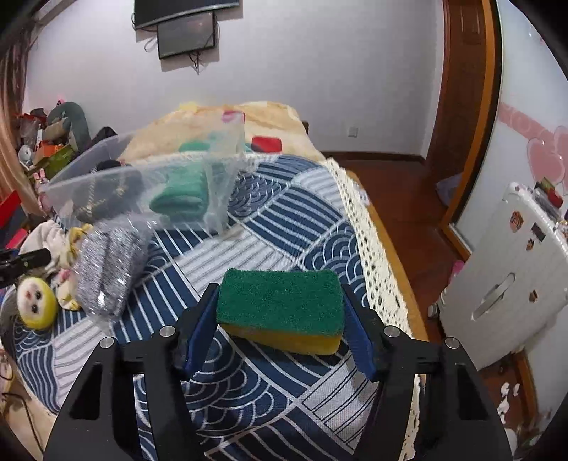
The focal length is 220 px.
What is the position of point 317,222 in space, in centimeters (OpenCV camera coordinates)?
(3.4, -1.2, 18.8)

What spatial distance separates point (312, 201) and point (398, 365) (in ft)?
0.56

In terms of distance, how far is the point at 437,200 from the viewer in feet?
4.28

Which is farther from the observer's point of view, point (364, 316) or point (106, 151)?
point (106, 151)

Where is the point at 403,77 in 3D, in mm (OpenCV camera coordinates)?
(1038, -1311, 1229)

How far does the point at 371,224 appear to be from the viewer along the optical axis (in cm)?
20.8

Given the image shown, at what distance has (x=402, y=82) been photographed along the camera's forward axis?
126.6 centimetres

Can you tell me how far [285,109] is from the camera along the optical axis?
2.489 feet

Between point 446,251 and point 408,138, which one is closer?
point 446,251

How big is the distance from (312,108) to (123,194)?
1595mm

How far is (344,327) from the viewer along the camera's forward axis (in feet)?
0.32

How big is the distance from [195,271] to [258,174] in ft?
0.50

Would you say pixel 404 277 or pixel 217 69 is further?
pixel 217 69

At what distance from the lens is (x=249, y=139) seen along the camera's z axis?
564 millimetres

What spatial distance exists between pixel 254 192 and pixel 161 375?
8.31 inches

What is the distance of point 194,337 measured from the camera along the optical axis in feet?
0.24

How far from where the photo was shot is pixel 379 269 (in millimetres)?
161

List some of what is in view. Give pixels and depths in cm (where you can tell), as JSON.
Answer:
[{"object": "yellow-faced plush", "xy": [37, 301]}, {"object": "white cabinet", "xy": [515, 284]}, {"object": "bin", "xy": [142, 177], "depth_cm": 15.0}]
